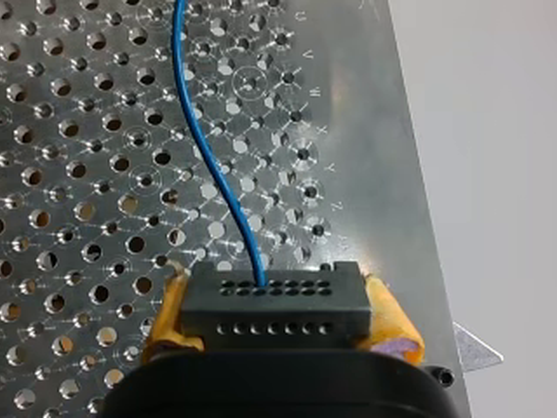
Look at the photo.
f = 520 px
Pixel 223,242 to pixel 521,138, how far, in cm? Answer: My estimate is 18.1 centimeters.
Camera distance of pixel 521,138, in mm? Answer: It's about 305 millimeters away.
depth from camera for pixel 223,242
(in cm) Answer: About 25.8 centimeters from the camera.
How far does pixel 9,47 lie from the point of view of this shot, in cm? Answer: 24.8 centimeters.
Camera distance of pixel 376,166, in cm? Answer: Depth: 27.7 centimeters.
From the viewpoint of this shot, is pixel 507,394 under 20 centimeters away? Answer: nope
